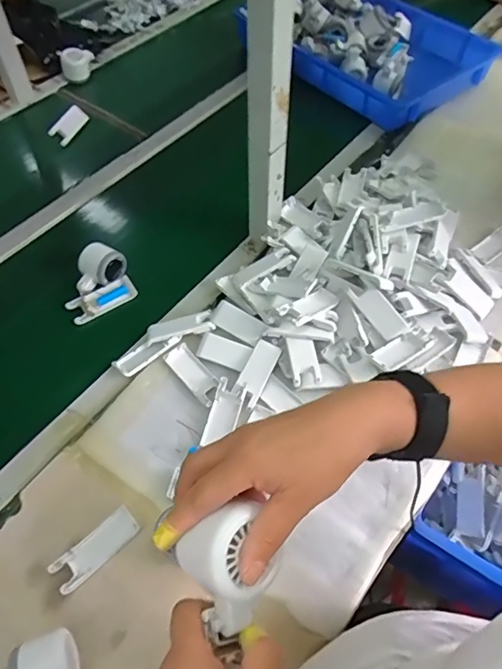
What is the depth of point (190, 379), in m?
0.719
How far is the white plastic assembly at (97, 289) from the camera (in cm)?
79.5
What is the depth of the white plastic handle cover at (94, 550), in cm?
59.7
